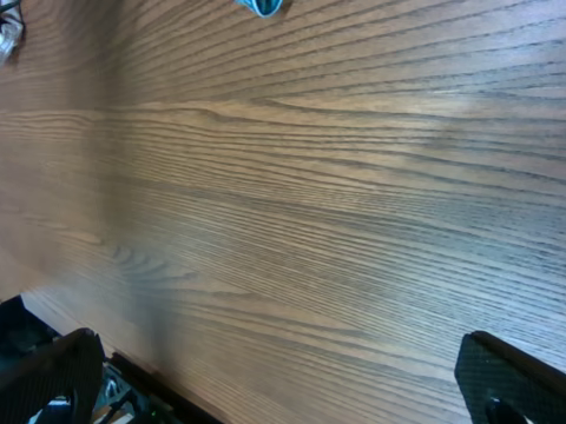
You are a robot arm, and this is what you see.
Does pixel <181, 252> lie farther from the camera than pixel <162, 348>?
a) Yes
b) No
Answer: b) No
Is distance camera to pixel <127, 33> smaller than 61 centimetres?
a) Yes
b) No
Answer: a) Yes
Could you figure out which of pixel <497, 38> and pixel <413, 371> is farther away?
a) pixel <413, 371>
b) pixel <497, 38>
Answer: a) pixel <413, 371>
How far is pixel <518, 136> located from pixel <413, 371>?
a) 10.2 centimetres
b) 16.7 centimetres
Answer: b) 16.7 centimetres
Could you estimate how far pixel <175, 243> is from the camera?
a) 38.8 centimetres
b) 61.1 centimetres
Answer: a) 38.8 centimetres
